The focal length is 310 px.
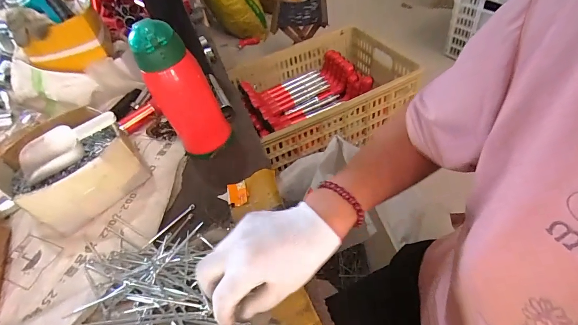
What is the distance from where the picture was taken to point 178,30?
0.610 metres

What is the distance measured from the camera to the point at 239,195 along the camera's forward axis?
44.8 centimetres

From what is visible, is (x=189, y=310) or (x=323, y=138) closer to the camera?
(x=189, y=310)

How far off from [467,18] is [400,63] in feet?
2.170

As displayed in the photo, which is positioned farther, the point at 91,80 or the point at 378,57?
the point at 378,57

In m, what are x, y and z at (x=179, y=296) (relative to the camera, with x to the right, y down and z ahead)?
(-0.125, 0.151, 0.357)

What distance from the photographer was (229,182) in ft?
1.530

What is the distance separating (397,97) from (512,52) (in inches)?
33.34

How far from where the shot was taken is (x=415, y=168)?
0.382 metres

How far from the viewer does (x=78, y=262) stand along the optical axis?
421 millimetres

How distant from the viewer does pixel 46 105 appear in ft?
1.864

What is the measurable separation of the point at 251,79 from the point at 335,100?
381mm

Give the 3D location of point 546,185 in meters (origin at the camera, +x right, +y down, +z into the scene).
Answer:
(0.167, 0.015, 0.204)

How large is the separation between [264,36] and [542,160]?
217.4cm

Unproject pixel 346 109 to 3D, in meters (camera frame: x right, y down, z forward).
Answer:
(0.176, -0.162, 0.963)

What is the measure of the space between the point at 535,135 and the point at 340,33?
48.30 inches

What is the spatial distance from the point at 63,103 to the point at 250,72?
0.834 metres

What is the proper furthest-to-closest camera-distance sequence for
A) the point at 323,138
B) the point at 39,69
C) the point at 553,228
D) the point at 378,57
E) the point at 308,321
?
1. the point at 378,57
2. the point at 323,138
3. the point at 39,69
4. the point at 308,321
5. the point at 553,228

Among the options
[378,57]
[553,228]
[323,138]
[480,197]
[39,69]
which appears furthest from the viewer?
[378,57]

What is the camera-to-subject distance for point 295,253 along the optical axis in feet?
0.949

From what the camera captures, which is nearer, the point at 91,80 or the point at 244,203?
the point at 244,203

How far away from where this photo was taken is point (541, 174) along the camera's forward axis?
20.9 centimetres

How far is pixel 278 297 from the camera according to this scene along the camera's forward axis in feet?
0.998
